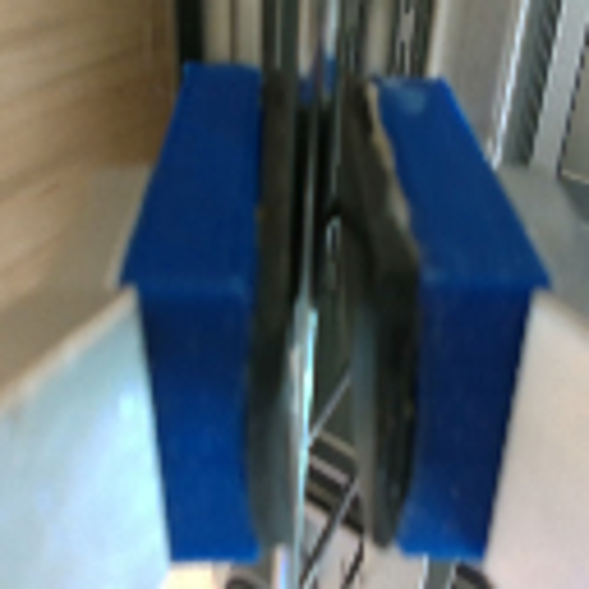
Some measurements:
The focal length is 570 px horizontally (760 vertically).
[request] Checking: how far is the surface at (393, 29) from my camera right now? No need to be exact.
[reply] 26 cm
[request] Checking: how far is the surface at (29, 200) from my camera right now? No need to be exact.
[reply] 15 cm
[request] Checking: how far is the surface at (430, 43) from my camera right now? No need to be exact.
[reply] 26 cm
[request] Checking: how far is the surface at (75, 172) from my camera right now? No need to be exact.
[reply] 16 cm
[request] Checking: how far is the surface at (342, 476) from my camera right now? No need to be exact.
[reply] 22 cm
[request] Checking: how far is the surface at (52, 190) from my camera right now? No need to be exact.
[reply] 15 cm
